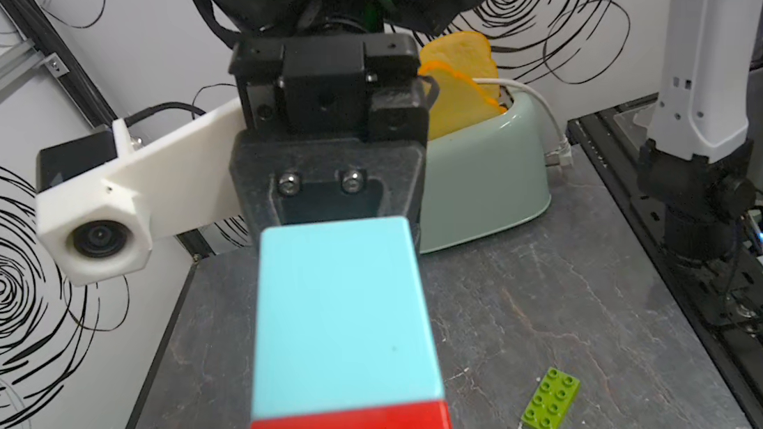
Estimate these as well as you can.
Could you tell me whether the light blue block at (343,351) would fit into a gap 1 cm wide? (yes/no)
No.
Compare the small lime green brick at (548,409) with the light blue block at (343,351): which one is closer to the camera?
The light blue block.
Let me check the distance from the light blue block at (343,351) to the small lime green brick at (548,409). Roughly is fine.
45 cm.
